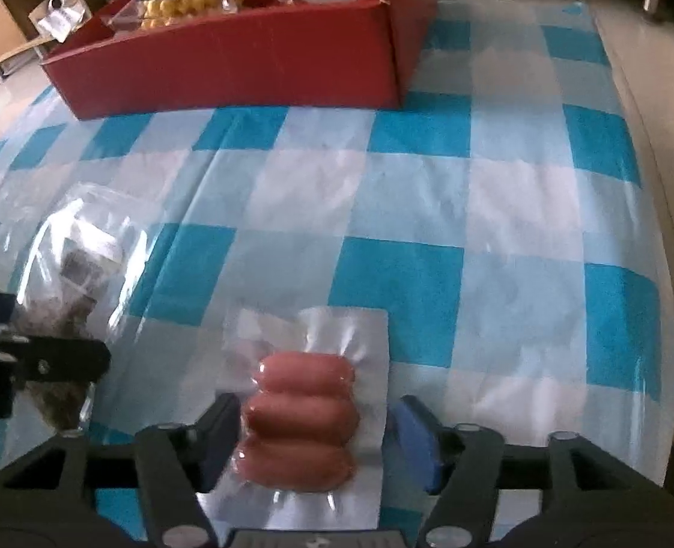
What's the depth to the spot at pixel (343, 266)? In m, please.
0.20 m.
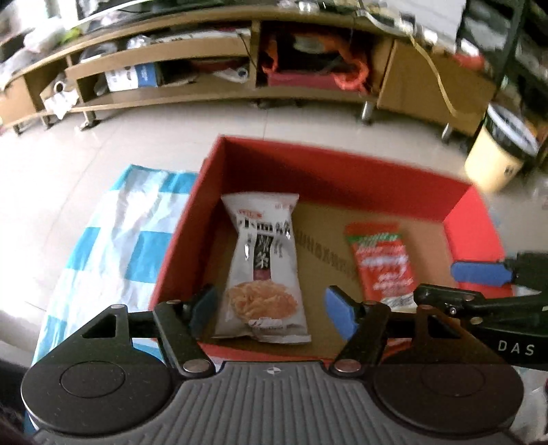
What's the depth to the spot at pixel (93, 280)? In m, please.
0.20 m.
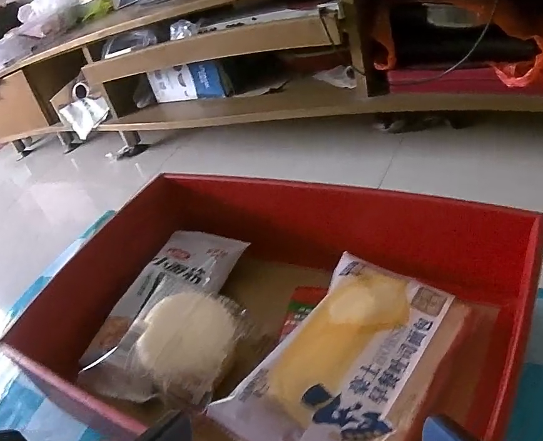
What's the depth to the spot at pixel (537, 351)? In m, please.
0.23 m.
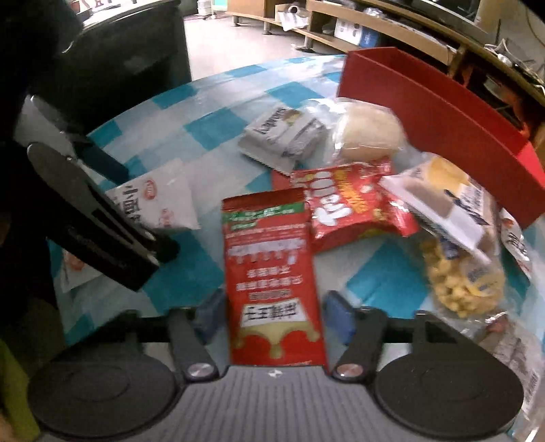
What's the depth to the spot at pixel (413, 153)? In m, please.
0.23 m.
